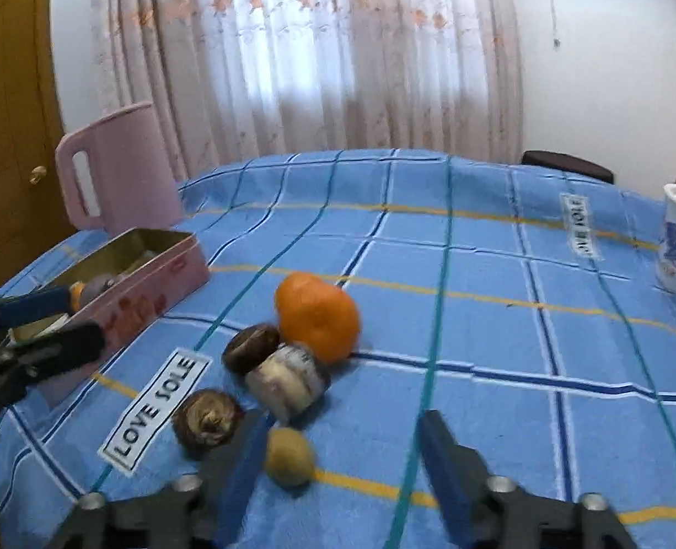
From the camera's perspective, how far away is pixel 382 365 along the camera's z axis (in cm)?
18.9

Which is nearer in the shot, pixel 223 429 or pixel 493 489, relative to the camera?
pixel 493 489

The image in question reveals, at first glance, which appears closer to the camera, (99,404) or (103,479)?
(103,479)

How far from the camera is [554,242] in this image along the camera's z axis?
12.02 inches

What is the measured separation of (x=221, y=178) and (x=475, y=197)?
39.3 centimetres

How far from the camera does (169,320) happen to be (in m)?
0.257

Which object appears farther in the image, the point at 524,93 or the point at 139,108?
the point at 524,93

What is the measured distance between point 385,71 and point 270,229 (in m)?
1.295

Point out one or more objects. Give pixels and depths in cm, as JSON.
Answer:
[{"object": "small yellowish fruit", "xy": [289, 455], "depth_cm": 12.5}, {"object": "pink jug", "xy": [117, 171], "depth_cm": 41.7}]

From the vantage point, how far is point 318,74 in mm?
1189

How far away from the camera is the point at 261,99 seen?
1.113m

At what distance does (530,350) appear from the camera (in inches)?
7.15

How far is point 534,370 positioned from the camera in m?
0.168

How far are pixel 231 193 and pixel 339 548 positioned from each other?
0.500 meters

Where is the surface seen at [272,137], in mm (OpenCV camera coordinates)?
(-243, -527, 1200)

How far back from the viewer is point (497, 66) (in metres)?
1.729

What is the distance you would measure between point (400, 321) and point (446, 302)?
0.040 metres

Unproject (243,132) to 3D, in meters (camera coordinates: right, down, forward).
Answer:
(-0.323, -0.508, 1.084)
